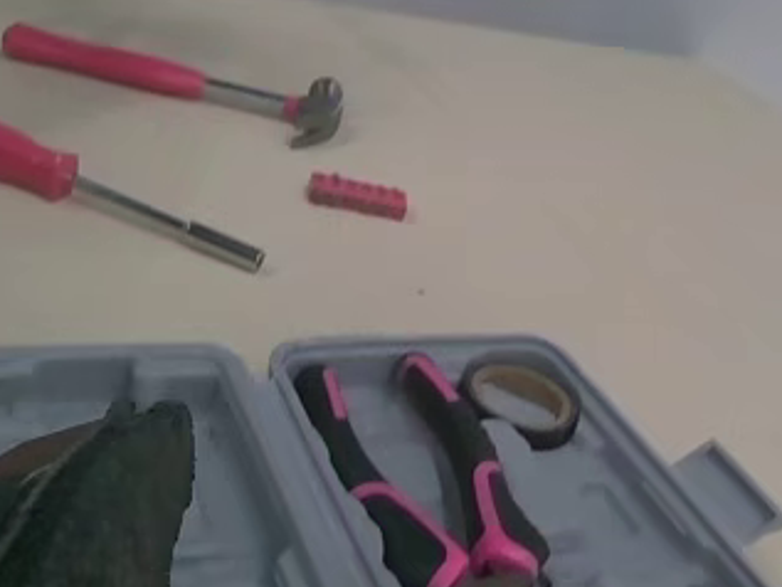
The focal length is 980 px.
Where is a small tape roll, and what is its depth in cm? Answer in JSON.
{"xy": [497, 383], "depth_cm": 35.8}
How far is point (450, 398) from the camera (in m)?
0.323
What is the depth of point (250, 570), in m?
0.248
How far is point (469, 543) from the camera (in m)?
0.277
